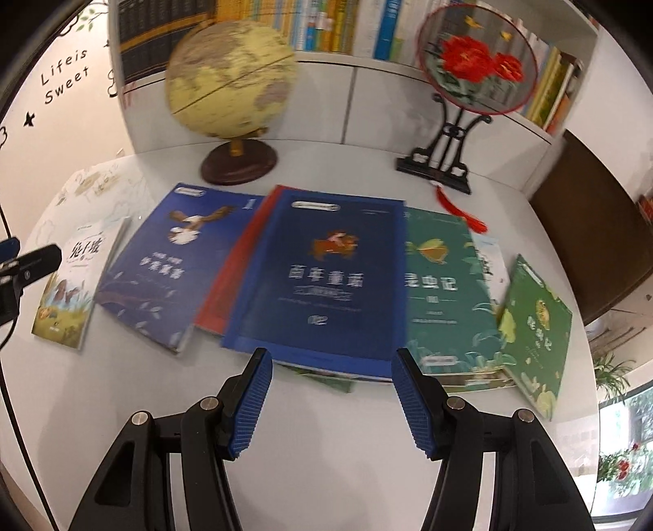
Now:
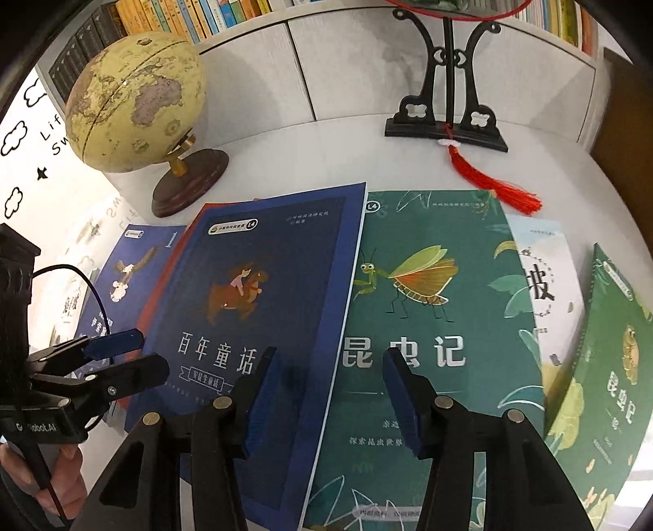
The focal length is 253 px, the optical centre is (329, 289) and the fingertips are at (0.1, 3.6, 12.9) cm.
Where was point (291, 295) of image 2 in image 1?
[374, 249]
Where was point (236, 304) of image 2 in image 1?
[338, 250]
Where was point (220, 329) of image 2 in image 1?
[328, 263]
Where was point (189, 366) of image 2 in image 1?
[307, 285]
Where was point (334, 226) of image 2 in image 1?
[391, 220]
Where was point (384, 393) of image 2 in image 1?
[425, 298]
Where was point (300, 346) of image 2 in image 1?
[385, 273]
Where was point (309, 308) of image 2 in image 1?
[386, 256]
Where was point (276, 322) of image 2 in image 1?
[368, 261]
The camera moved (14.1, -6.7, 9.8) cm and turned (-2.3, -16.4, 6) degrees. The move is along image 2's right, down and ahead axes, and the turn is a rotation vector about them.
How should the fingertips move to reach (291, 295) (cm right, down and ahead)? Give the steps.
Same point in image 1: (374, 249)
Lens distortion: small
Without the rotation = (374, 249) rotated by (2.3, 16.4, -6) degrees = (450, 225)
Disparity in x = 450 − 291 = 159 px
Pixels from centre = 450 − 329 = 121 px
Depth = (focal length × move right − pixels from centre × move ahead) ÷ disparity = (253 × 14.1 − 121 × 9.8) ÷ 159 = (3567.3 − 1185.8) ÷ 159 = 2381.5 ÷ 159 = 15.0 cm
Right of the camera = (x − centre x) × depth ÷ focal length = (291 − 329) × 15.0 ÷ 253 = -2.3 cm
Down from the camera = (y − centre y) × depth ÷ focal length = (295 − 289) × 15.0 ÷ 253 = 0.4 cm
Offset = (right, down, depth) − fingertips = (-2.3, 0.4, 15.0) − (0.1, 3.6, 12.9) = (-2.4, -3.2, 2.1) cm
Between the fingers? no
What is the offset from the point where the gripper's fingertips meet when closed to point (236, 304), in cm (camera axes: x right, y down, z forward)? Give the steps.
Same point in image 1: (338, 250)
Lens distortion: small
Without the rotation = (338, 250) rotated by (2.3, 16.4, -6) degrees = (408, 232)
Disparity in x = 408 − 236 = 172 px
Pixels from centre = 408 − 329 = 79 px
Depth = (focal length × move right − pixels from centre × move ahead) ÷ disparity = (253 × 14.1 − 79 × 9.8) ÷ 172 = (3567.3 − 774.2) ÷ 172 = 2793.1 ÷ 172 = 16.2 cm
Right of the camera ≈ -6.3 cm
Down from the camera ≈ 1.0 cm
Offset = (right, down, depth) − fingertips = (-6.3, 1.0, 16.2) − (0.1, 3.6, 12.9) = (-6.4, -2.6, 3.3) cm
Between the fingers? no
